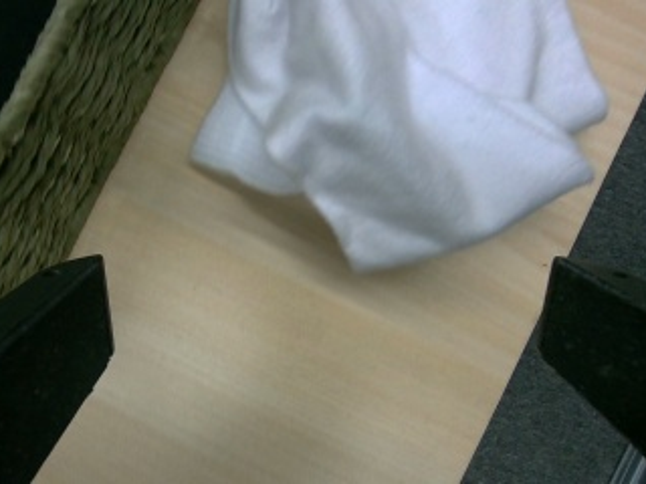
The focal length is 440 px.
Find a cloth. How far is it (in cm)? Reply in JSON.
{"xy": [402, 109], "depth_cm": 13.4}
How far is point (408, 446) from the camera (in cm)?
17.9
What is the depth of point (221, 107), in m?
0.17
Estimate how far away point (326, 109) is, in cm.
13.4
